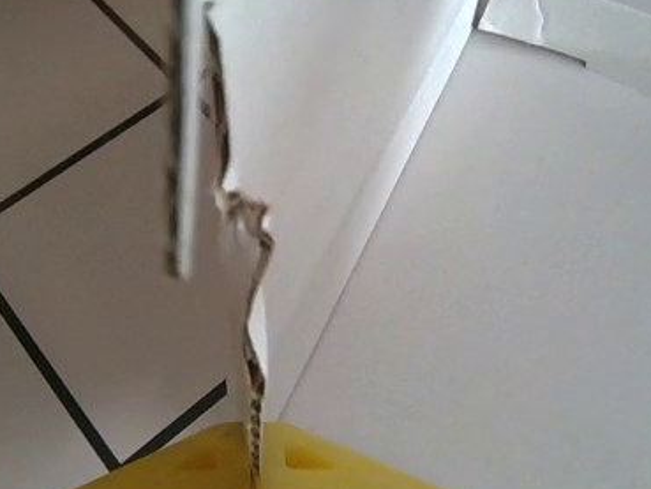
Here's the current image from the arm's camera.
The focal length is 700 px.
**Question:** How far from the camera would you say the paper box near [521, 309] is? (Unit: centimeters) Digits only.
**Answer:** 23.4

**Question:** Guess how far the spot at pixel [166, 135] is from the lens. (Unit: centimeters) Digits only.
**Answer:** 24.7

**Question:** What is the depth value of the spot at pixel [366, 311]? (Unit: centimeters) Digits only.
**Answer:** 22.9

**Question:** How far does the spot at pixel [441, 424] lie from the point of view of this shot? (Unit: centimeters) Digits only.
**Answer:** 21.6

**Question:** Length of the straight line joining the spot at pixel [441, 193] and the paper box near [521, 309]? (Unit: centimeters) Digits only.
**Answer:** 4.7

